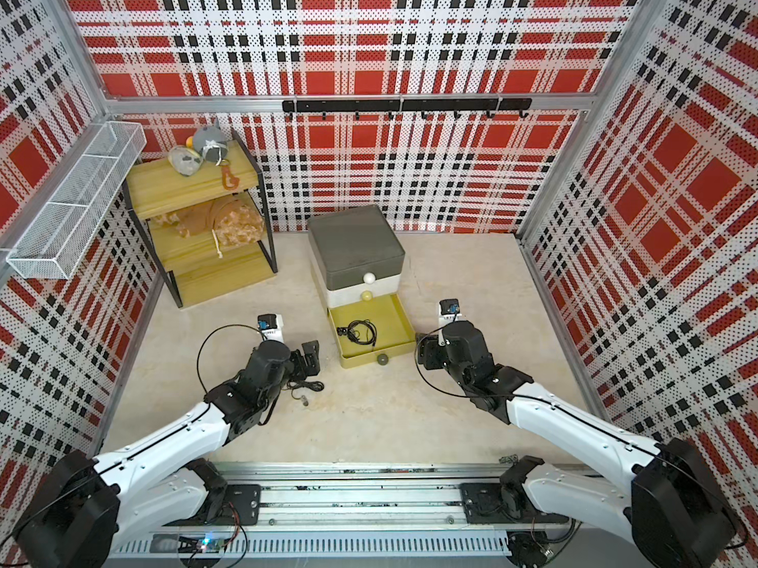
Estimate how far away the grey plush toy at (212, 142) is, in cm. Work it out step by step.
Actual size: about 9.0 cm
Edge pixels: (201, 126), (222, 158)
Size in the image = sqrt((222 - 201)^2 + (158 - 126)^2) = 38 px
Focal length: about 380 px
Distance from the camera = focal length * actual size / size in the image = 380 * 9.0 / 38 = 90.0 cm
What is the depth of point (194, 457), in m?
0.542
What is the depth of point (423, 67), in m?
0.868
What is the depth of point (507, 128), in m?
0.996
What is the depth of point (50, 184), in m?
0.736
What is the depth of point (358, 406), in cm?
88.3
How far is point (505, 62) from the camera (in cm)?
85.9
